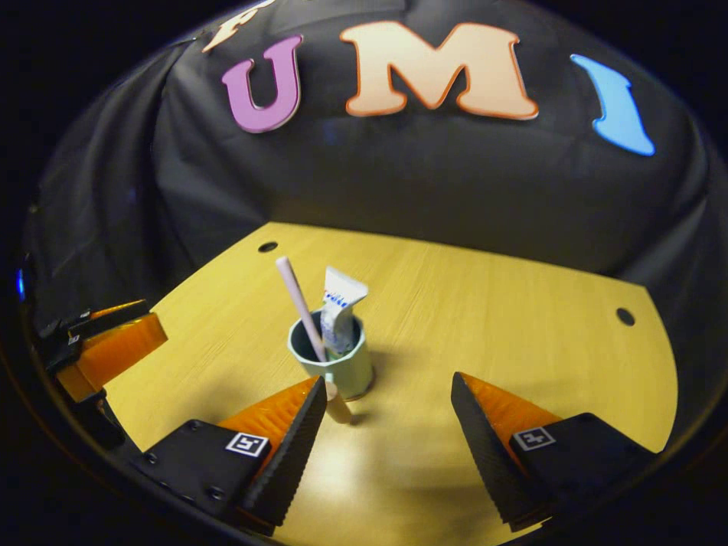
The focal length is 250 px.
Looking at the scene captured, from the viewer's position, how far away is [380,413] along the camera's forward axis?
0.258 meters

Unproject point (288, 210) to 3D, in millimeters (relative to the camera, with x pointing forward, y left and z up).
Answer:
(680, 223, 206)

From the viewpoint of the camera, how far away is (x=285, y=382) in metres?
0.300

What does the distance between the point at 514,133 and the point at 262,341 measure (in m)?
0.622

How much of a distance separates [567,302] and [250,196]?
0.901 metres

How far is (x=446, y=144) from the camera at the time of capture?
15.90 inches

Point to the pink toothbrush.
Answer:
(298, 301)

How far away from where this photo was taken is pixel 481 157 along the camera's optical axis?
15.45 inches

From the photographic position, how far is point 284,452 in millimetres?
67

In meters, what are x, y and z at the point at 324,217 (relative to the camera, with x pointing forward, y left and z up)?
(0.648, 0.108, 0.172)

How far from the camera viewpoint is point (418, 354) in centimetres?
32.9

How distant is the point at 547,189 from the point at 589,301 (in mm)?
285

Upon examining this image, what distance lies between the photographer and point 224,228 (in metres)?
0.766

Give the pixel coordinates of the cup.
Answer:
(333, 358)

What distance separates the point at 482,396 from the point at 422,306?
312 mm

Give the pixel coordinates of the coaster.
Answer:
(341, 408)

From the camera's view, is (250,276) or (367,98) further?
(250,276)

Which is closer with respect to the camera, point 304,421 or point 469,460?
point 304,421

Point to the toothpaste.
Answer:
(339, 305)

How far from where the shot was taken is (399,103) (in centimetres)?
37.7

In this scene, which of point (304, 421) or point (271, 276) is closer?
point (304, 421)
